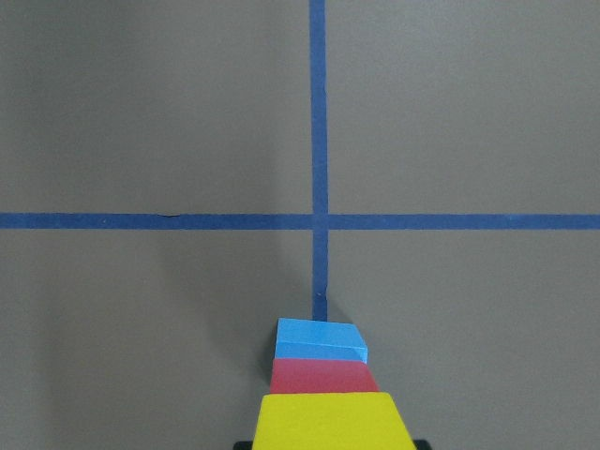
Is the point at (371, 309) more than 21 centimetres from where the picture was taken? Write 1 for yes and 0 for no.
1
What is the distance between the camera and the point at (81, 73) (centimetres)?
27
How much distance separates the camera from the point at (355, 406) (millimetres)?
157
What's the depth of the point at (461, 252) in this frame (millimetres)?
285
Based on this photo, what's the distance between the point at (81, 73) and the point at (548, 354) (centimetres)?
36
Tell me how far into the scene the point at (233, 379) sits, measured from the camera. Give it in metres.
0.29
